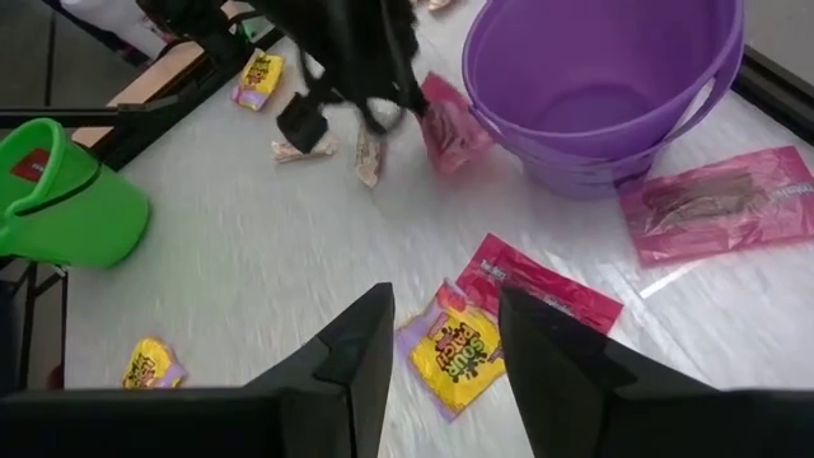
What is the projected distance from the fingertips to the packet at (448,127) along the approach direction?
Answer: About 277 millimetres along the axis.
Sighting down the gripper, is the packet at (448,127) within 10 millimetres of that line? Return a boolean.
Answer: false
